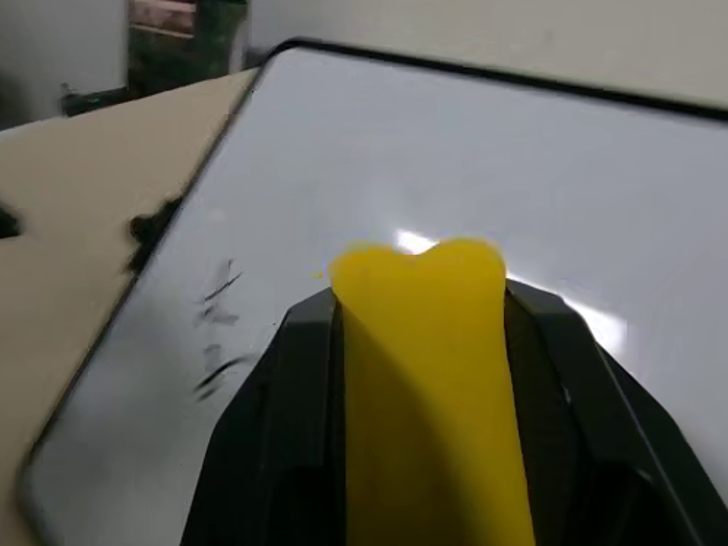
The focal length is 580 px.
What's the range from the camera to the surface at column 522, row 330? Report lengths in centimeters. 8.5 centimeters
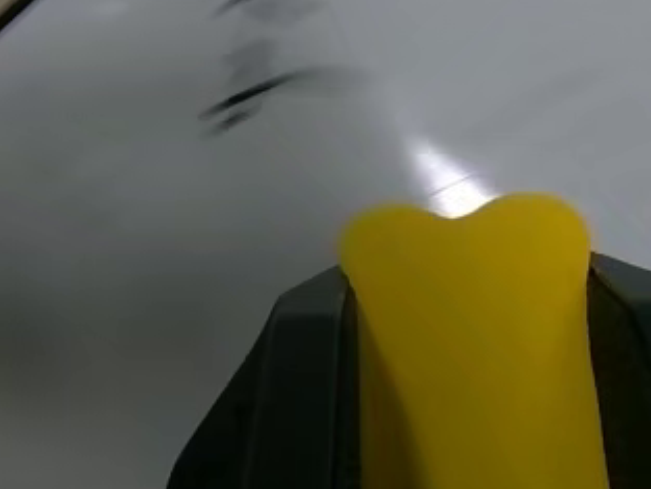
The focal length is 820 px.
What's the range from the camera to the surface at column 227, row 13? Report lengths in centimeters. 15.2 centimeters
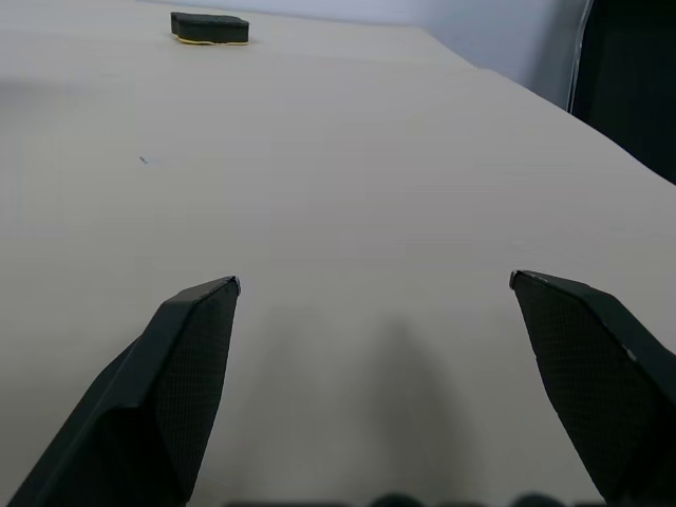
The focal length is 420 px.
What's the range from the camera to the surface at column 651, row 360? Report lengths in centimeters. 6.3 centimeters
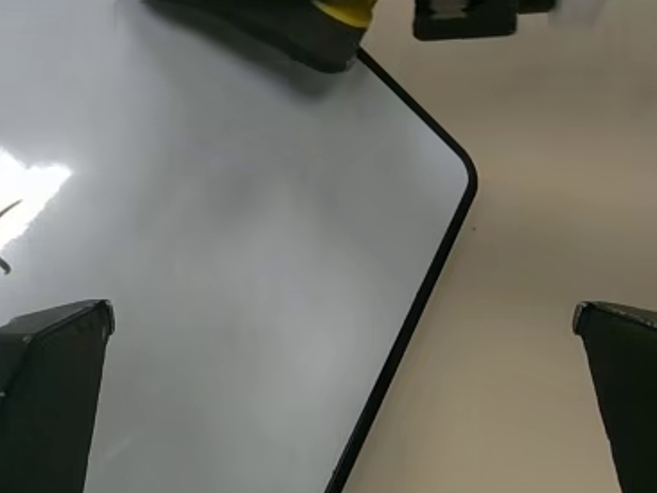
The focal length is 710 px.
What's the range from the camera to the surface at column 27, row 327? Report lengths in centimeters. 8.3 centimeters
